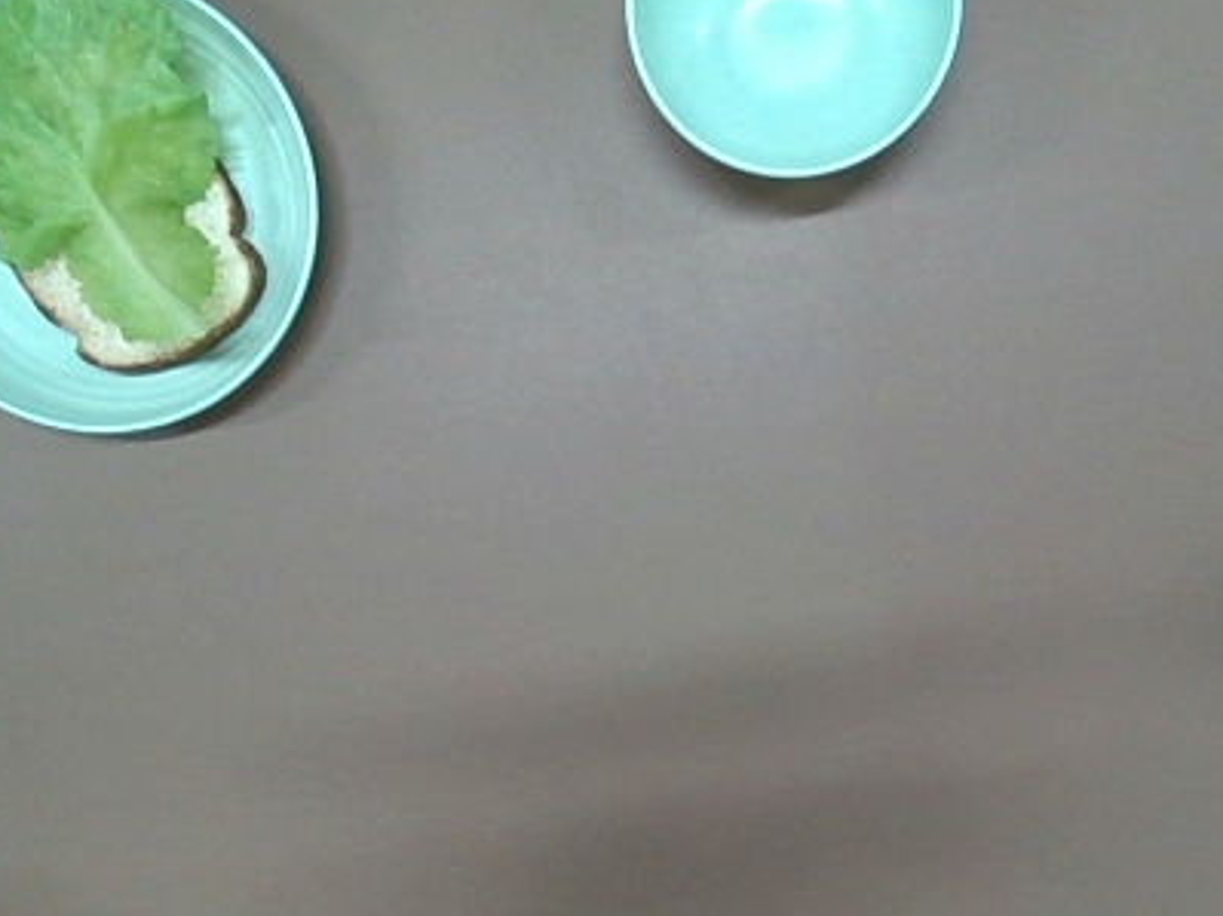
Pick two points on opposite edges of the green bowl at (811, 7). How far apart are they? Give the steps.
Actual size ≈ 13.7 cm
Edges: (626, 7), (960, 7)
Size in pixels = 960 - 626 = 334 px
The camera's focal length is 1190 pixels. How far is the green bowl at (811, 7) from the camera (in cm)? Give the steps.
Depth = focal length × actual size / size in pixels = 1190 × 13.7 / 334 = 48.8 cm
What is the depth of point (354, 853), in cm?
58.2
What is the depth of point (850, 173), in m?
0.538
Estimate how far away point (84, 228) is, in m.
0.511
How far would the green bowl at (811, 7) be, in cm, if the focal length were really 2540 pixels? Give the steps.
Depth = focal length × actual size / size in pixels = 2540 × 13.7 / 334 = 104.2 cm
